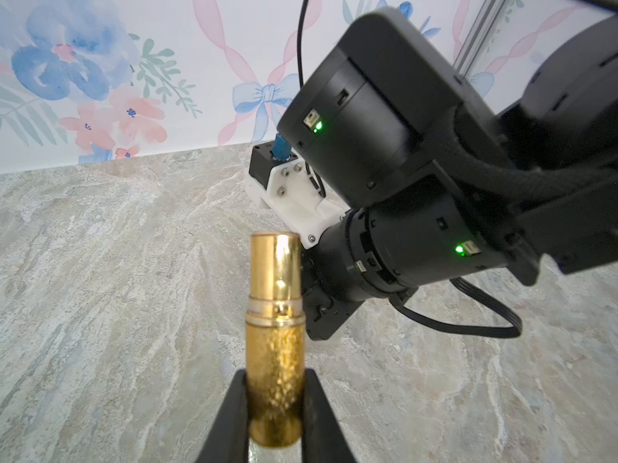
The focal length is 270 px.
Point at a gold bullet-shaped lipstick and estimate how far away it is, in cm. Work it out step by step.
Position in the image: (274, 310)
Opposite edges: (246, 339), (304, 339)
Size in the image = 304 - 246 = 58 px
Physical size ≈ 1.7 cm
Depth = focal length · physical size / size in the image = 270 · 1.7 / 58 = 7.9 cm
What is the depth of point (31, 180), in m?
0.384
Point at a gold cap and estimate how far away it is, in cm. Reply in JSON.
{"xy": [274, 274], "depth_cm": 7.9}
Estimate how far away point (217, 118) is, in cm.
49.7
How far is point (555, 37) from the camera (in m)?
0.513
